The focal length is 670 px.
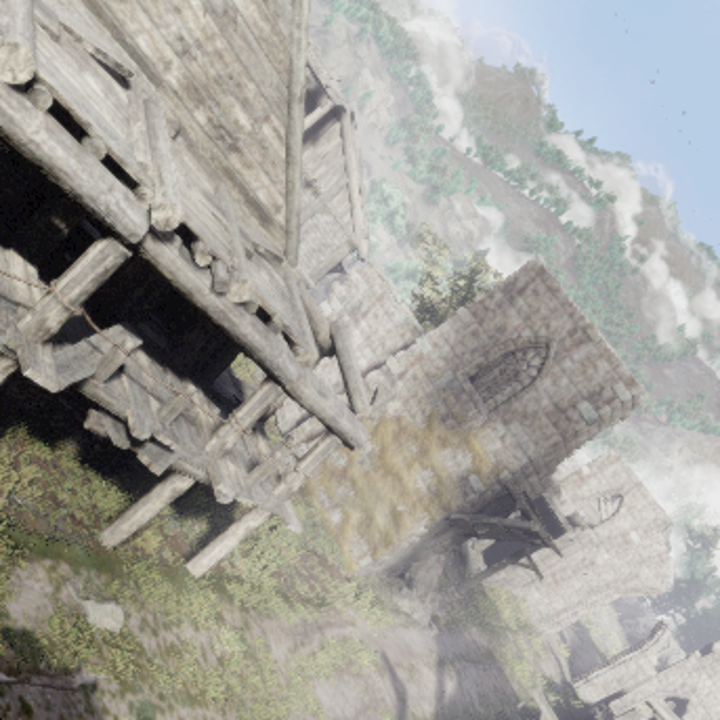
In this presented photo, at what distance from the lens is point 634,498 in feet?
141

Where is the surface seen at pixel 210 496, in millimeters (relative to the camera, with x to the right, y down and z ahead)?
(-4187, 3898, 18260)

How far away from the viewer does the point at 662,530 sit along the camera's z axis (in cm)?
4220

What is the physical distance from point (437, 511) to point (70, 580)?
14.3 m

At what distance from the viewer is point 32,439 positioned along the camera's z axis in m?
12.2

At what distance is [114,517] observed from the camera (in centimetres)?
1325

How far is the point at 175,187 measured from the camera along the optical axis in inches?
360

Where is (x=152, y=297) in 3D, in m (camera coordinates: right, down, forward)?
(-3.76, -1.03, 12.34)

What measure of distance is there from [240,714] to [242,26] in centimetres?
1160

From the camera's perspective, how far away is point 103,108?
875 centimetres

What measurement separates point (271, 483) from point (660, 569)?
3524 centimetres

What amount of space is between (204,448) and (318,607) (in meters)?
8.55

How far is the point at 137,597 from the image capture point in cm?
1172

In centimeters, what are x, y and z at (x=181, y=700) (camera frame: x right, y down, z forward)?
(-313, 598, 1077)

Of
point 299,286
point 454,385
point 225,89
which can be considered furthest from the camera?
point 454,385

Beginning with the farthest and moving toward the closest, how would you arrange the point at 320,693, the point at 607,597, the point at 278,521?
the point at 607,597 → the point at 278,521 → the point at 320,693

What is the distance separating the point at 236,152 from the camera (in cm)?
1175

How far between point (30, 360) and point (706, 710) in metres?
42.5

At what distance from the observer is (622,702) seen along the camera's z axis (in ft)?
126

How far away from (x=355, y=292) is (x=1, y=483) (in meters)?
18.9

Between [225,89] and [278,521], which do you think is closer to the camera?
[225,89]

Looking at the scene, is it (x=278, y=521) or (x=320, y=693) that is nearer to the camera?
(x=320, y=693)
